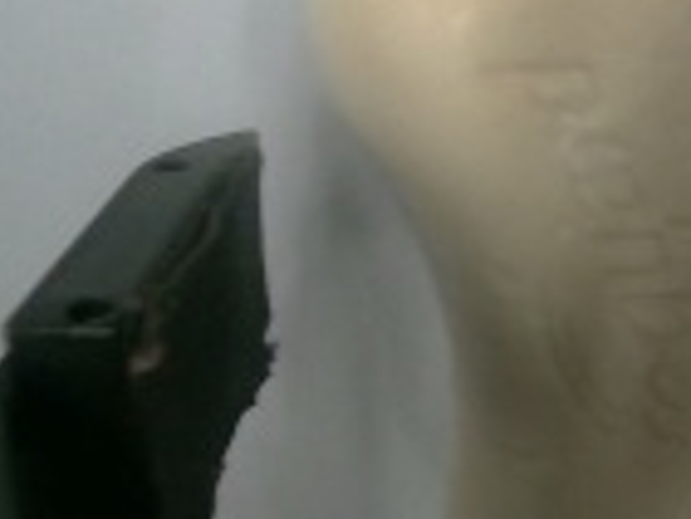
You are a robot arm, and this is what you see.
Prompt: From the camera's point of view, which is nearer: pixel x=683, y=457 or pixel x=178, y=208? Use a full sentence.
Response: Depth-wise, of pixel x=683, y=457 and pixel x=178, y=208, the nearer is pixel x=178, y=208.

Prompt: Which is nearest the camera out of the cream soap at x=619, y=242 and pixel x=340, y=232? Use a full sentence.
Response: Of the cream soap at x=619, y=242 and pixel x=340, y=232, the shallower in depth is the cream soap at x=619, y=242.

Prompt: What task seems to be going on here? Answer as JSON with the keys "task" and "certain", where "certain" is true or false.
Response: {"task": "possibly approaching or grasping a cream-coloured object with lettering on it", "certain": false}

Prompt: depth of pixel x=267, y=26
Use a full sentence.
Response: In camera coordinates, pixel x=267, y=26 has a depth of 129 mm.

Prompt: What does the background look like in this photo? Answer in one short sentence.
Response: The background is a plain, blurry, pale grey surface.

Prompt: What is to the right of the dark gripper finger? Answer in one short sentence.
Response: A smooth cream-coloured object with raised or engraved lettering is to the right of the finger.

